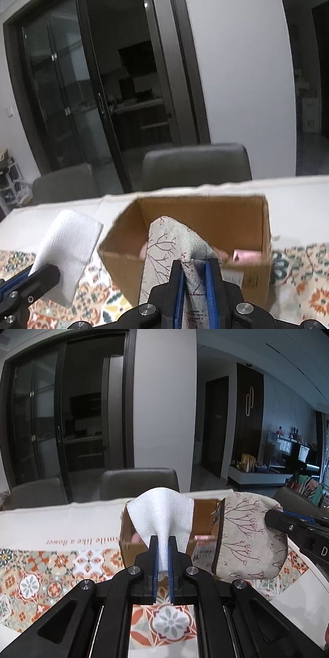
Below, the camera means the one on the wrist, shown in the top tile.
1. Order the open cardboard box at <201, 211> and the white cloth at <69, 243> by distance to the camera: which is closest?
Options: the white cloth | the open cardboard box
the white cloth
2. Tell me: the spot at <261, 237> or the spot at <131, 137>, which is nearer the camera?
Options: the spot at <261, 237> | the spot at <131, 137>
the spot at <261, 237>
3. Distance of the open cardboard box at <201, 211> relative to the white cloth at <69, 243>?
Options: 1.6 ft | 0.8 ft
0.8 ft
4. How far do you reckon the spot at <127, 142> is from the spot at <131, 137>?
Options: 0.7 ft | 0.4 ft
0.4 ft
5. I'd like the distance from the camera to the spot at <314, 81>.
Options: 44.6 ft | 15.4 ft | 26.2 ft | 9.0 ft
9.0 ft
